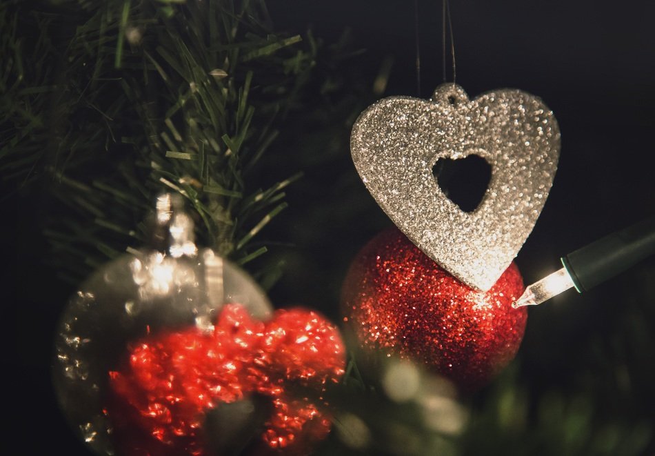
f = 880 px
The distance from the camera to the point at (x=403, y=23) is 233 millimetres.
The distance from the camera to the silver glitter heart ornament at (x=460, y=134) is 191 millimetres.
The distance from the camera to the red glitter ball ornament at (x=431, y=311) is 180 millimetres.
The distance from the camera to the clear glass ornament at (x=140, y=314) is 176 millimetres.
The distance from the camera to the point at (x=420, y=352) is 181 millimetres.
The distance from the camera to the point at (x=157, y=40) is 202 millimetres.
